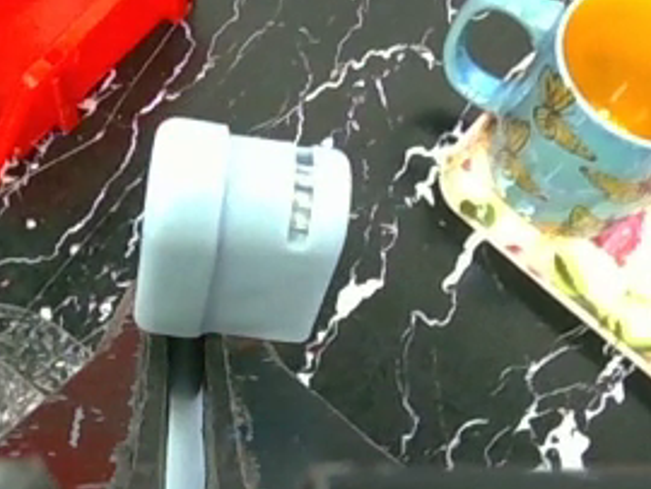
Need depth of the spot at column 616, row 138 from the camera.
404 mm

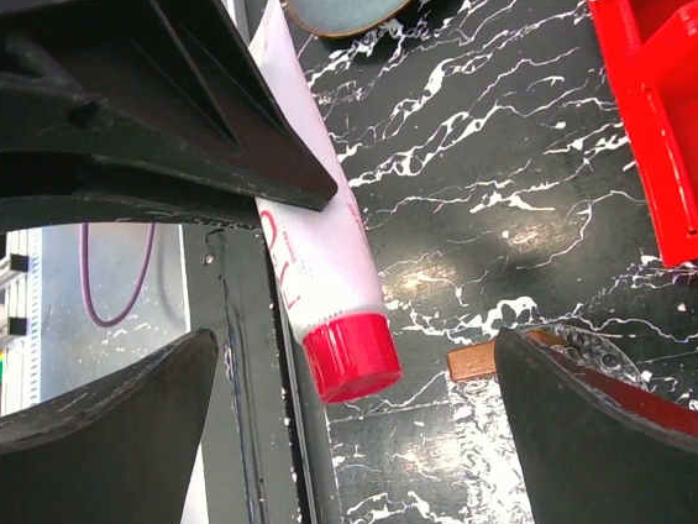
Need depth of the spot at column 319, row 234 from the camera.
156 mm

